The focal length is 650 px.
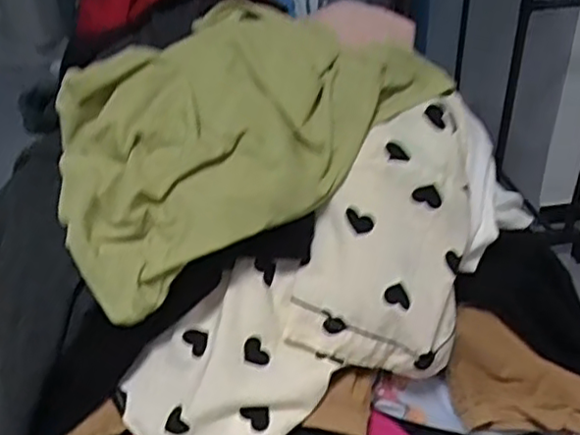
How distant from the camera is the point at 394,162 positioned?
1.787 ft

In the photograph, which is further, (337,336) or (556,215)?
(556,215)

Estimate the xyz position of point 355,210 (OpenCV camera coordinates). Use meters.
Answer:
(0.055, -0.006, 0.540)

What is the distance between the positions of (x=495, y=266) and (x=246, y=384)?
0.28m

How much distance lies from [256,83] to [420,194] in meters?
0.17

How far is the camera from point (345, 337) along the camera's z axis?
1.777ft

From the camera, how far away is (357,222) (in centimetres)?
54.1

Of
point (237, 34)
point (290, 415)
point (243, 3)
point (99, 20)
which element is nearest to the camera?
point (290, 415)

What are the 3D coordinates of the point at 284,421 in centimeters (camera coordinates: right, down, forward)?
(-0.4, 16.6, 52.9)

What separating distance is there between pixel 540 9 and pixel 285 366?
104.7cm

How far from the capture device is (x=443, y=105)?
575mm

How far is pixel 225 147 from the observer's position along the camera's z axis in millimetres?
521

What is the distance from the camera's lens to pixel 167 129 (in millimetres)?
531

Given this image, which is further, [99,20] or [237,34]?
[99,20]

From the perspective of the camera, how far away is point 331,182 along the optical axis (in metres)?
0.53

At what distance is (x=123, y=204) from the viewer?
530 millimetres

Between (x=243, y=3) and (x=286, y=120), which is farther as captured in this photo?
(x=243, y=3)

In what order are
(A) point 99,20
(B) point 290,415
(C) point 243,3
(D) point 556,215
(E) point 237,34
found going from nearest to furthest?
(B) point 290,415 → (E) point 237,34 → (C) point 243,3 → (A) point 99,20 → (D) point 556,215

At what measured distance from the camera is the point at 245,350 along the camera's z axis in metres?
0.54

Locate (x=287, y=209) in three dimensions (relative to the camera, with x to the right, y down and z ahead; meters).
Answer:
(-0.002, -0.006, 0.524)

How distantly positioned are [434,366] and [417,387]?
0.05 metres

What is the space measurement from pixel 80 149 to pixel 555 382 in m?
0.50

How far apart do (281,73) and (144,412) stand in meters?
0.30
